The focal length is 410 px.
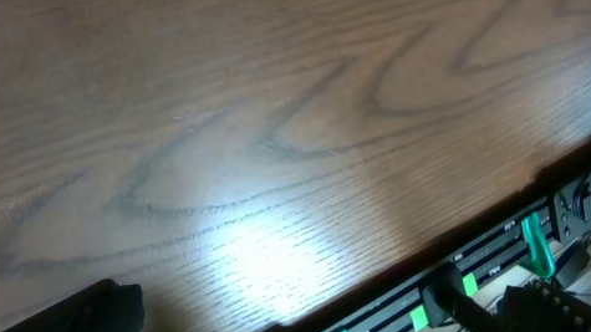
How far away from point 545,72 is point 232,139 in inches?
12.92

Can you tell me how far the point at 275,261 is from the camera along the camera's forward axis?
0.347 m

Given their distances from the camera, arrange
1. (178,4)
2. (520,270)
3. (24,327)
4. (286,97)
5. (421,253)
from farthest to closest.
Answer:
(520,270)
(421,253)
(286,97)
(178,4)
(24,327)

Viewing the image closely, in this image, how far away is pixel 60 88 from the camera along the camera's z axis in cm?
27.2

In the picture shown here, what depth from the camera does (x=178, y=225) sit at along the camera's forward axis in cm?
31.5

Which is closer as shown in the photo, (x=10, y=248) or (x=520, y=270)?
(x=10, y=248)

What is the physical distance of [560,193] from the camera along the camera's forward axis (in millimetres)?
406

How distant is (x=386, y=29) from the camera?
1.097ft

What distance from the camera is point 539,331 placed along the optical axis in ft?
0.278

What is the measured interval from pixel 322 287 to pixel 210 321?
100 millimetres

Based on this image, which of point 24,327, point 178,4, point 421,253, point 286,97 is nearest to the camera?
point 24,327

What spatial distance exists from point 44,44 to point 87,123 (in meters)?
0.055

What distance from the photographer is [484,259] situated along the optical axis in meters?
0.401

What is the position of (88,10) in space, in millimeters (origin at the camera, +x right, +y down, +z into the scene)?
(-132, -100, 268)

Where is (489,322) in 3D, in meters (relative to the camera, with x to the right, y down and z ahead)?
(0.157, 0.127, 0.316)

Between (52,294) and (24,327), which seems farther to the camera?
(52,294)

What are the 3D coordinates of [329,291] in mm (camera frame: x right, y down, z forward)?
(31, 115, 371)

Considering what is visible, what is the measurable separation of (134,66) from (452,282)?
0.331 meters

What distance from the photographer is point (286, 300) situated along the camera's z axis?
35.9 cm

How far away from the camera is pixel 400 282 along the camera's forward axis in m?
0.377

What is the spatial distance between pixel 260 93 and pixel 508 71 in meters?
0.250

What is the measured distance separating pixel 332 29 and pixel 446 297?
0.863 ft

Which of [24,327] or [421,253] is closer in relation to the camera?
[24,327]
